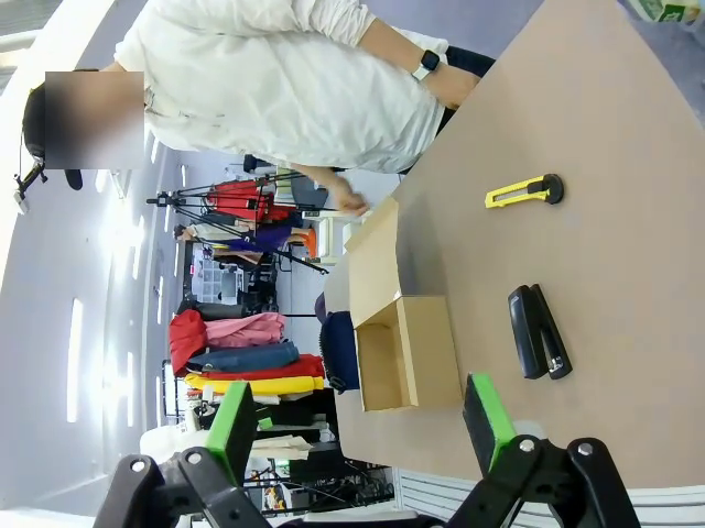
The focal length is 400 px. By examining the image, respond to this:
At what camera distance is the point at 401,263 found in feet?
2.736

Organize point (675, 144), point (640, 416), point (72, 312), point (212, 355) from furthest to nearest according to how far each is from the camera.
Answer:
point (72, 312) > point (212, 355) > point (640, 416) > point (675, 144)

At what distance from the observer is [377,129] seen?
77.5 centimetres

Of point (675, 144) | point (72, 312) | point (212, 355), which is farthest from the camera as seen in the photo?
point (72, 312)

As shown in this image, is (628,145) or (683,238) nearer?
(683,238)

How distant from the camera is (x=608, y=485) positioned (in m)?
0.073

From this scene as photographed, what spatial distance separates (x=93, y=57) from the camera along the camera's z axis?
2838mm

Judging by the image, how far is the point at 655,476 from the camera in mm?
278

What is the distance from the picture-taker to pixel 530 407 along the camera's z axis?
46.9 centimetres

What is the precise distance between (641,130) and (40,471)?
138.52 inches

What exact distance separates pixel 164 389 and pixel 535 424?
21.872 feet

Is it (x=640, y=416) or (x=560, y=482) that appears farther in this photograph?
(x=640, y=416)

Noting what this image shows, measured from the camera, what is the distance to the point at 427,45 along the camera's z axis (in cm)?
71.6

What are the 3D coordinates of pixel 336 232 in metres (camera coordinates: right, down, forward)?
(-0.138, -0.329, 3.384)

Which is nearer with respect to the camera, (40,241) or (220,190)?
(40,241)

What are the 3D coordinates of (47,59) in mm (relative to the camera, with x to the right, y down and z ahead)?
(-2369, -1645, 2110)

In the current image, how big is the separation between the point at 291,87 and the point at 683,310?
2.293 feet

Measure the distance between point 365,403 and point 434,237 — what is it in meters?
0.363

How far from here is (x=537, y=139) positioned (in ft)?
1.513

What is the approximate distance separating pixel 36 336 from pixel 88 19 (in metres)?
2.791

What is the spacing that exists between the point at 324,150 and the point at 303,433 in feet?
6.211

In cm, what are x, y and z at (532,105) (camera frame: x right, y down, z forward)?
(24.0, -22.3, 46.4)

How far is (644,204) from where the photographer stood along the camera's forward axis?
0.319m
